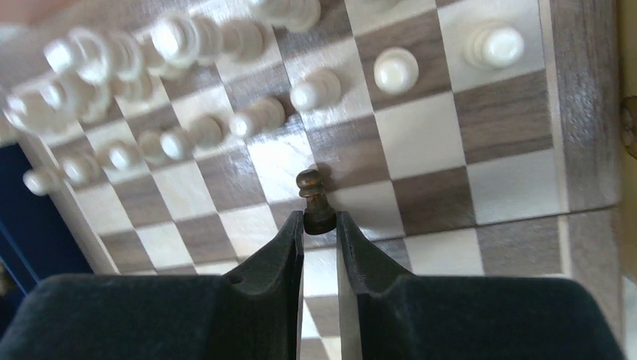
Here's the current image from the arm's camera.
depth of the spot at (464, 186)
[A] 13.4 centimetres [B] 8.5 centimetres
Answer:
A
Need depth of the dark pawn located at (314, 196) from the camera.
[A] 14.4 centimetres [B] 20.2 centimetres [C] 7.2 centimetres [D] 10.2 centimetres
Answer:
A
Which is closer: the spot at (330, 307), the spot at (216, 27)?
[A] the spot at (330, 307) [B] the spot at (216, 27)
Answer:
B
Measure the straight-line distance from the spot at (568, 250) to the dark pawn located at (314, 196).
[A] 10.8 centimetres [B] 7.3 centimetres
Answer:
A
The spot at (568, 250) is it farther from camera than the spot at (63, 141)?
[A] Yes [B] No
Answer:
B
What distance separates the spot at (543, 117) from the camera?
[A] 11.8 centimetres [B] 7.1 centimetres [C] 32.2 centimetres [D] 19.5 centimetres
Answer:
A
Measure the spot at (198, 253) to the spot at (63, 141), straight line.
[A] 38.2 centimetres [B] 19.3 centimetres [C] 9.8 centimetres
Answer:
C
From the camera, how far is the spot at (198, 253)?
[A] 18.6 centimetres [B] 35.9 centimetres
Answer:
A
